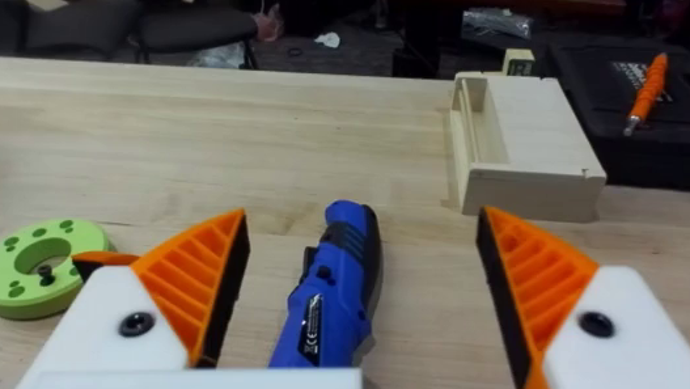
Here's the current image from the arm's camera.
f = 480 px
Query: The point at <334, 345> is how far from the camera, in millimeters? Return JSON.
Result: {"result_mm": 282}
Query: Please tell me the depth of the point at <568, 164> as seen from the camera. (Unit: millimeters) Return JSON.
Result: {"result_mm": 400}
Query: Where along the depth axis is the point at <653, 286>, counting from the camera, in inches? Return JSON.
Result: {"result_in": 14.3}
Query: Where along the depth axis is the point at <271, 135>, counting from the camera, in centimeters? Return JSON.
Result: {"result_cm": 53.2}
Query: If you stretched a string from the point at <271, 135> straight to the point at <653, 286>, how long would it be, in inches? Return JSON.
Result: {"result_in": 15.1}
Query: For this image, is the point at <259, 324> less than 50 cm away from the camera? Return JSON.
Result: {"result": true}
